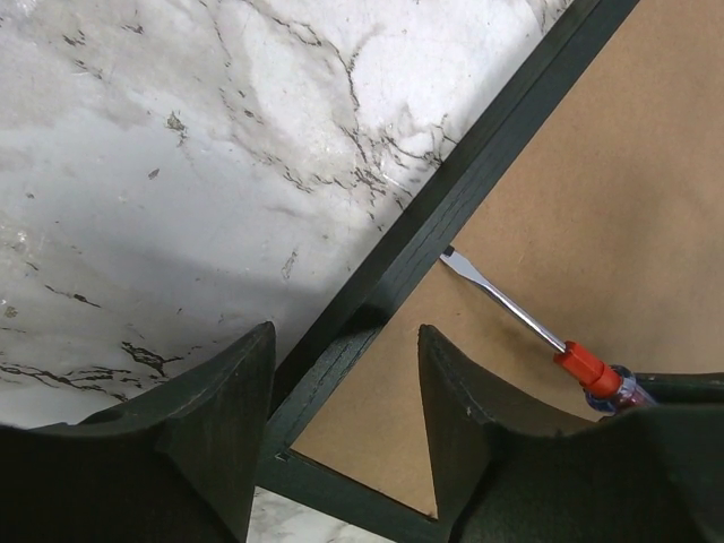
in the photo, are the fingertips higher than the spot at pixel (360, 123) No.
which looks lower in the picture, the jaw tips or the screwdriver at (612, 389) The screwdriver at (612, 389) is lower in the picture.
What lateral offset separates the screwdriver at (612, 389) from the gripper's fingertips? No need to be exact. Probably 0.10 m right.
